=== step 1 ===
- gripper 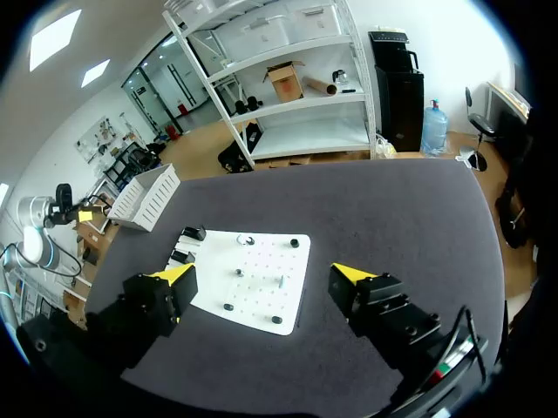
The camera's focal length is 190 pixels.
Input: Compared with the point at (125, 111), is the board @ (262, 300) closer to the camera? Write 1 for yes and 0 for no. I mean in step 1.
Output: 1
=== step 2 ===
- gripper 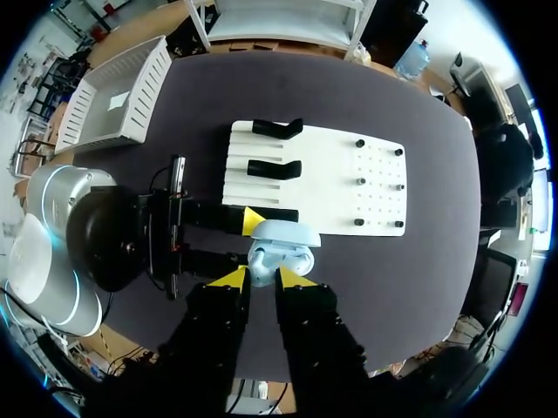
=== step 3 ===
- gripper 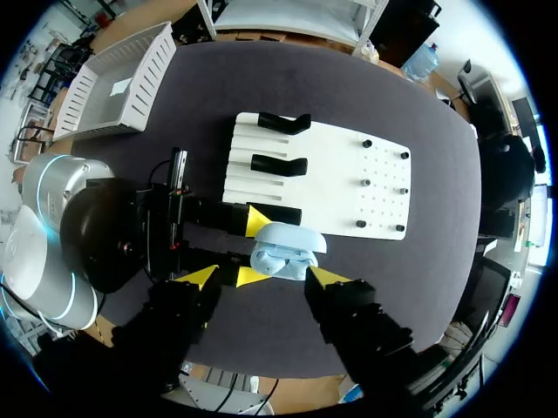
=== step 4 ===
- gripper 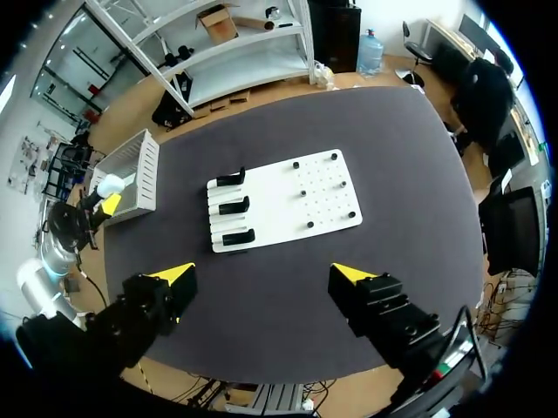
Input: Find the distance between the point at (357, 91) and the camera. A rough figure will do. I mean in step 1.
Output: about 101 cm
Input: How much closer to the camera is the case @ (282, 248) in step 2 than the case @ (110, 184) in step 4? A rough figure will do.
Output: 9 cm
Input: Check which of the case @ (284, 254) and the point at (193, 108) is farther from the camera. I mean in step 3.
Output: the point at (193, 108)
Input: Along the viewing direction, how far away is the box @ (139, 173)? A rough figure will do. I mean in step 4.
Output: about 37 cm
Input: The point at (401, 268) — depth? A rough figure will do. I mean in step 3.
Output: about 25 cm
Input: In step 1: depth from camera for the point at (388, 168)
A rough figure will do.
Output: about 32 cm
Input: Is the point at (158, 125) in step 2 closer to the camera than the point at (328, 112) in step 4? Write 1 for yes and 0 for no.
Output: 1
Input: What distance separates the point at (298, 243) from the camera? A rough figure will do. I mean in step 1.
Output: about 28 cm
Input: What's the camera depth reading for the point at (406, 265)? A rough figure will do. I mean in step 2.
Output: about 25 cm
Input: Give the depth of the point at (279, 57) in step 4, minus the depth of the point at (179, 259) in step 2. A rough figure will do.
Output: 116 cm
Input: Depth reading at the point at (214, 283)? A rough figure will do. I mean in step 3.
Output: about 10 cm
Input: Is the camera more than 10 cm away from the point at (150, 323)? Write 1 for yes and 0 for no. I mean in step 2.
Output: 1
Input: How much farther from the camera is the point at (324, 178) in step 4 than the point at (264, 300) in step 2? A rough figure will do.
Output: 9 cm
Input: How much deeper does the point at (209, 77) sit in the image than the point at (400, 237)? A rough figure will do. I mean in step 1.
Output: about 92 cm
